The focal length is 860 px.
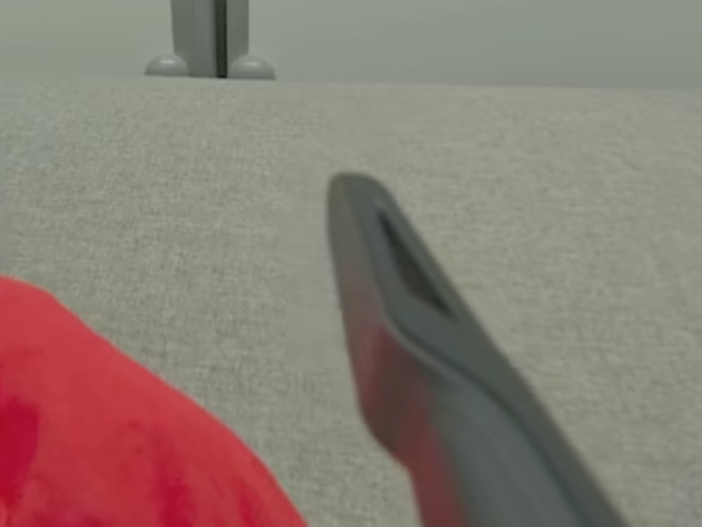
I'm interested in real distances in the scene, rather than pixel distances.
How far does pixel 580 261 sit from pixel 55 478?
0.599ft

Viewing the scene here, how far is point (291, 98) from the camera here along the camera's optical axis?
1.284 ft

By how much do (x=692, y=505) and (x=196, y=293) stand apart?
0.449 ft

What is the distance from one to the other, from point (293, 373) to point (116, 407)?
0.219 ft

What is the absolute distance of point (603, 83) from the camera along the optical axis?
0.701 meters

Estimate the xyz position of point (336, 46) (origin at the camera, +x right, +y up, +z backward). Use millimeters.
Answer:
(-11, 174, -681)

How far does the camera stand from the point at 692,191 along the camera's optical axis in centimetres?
33.4

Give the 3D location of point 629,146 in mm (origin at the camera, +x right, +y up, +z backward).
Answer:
(107, 48, -362)

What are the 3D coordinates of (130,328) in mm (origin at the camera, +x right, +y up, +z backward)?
(-64, -19, -246)

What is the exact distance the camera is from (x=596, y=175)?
33.9 centimetres

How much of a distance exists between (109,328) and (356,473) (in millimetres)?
81

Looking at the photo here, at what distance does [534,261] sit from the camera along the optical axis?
290 millimetres

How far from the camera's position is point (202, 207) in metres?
0.298

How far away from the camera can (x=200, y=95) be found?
1.274 ft

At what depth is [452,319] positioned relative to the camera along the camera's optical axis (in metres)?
0.088

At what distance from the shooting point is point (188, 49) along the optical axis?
26.91 inches

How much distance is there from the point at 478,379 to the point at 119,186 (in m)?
0.247

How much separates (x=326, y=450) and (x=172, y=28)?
526mm
